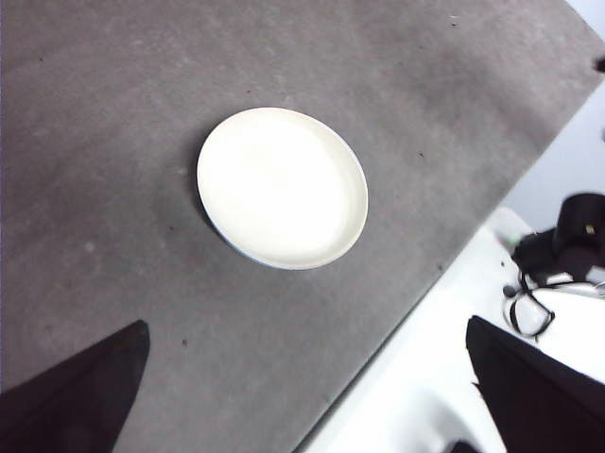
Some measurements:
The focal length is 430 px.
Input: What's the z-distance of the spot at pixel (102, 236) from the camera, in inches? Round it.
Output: 17
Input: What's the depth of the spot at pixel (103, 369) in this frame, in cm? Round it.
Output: 10
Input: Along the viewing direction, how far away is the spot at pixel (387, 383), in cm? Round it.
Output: 48
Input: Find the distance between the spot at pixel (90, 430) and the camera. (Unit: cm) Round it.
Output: 10
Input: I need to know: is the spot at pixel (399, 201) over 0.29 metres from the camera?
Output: yes
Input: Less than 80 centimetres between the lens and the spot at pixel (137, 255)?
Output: yes
